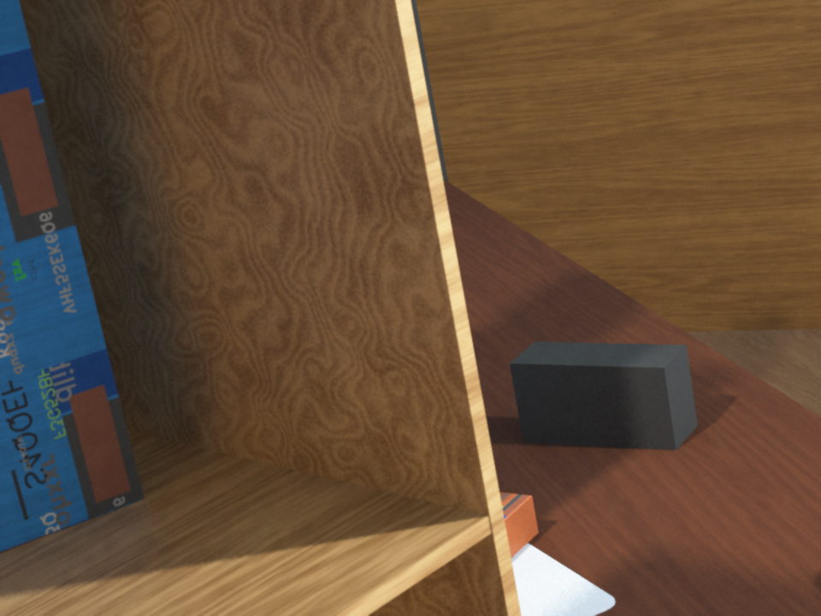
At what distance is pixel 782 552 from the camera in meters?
1.001

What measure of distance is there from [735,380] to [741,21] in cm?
264.6

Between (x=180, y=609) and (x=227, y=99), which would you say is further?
(x=227, y=99)

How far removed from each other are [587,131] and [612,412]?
9.475 feet

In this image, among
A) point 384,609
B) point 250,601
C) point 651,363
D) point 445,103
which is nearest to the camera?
point 250,601

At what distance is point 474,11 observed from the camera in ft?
13.182

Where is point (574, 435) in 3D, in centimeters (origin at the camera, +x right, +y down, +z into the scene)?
(11.6, 9.0, 120.2)

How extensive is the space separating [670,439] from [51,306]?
656 mm

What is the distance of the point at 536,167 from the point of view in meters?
4.097

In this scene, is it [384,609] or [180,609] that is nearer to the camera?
[180,609]

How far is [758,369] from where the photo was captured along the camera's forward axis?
378.7 cm

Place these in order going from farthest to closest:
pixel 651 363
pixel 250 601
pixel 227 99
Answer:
1. pixel 651 363
2. pixel 227 99
3. pixel 250 601

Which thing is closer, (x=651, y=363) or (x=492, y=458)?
(x=492, y=458)

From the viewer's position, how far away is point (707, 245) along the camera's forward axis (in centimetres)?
399.2

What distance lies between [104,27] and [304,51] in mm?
103

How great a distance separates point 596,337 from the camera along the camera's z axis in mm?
1404

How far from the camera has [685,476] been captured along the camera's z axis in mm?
1123

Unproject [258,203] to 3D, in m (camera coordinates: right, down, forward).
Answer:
(-0.052, -0.036, 0.580)

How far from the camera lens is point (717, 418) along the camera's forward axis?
3.944 ft

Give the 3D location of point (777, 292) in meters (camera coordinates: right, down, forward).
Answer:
(0.857, -0.037, 3.963)

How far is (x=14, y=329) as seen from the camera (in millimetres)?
583

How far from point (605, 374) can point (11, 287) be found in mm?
651

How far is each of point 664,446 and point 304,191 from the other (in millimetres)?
655
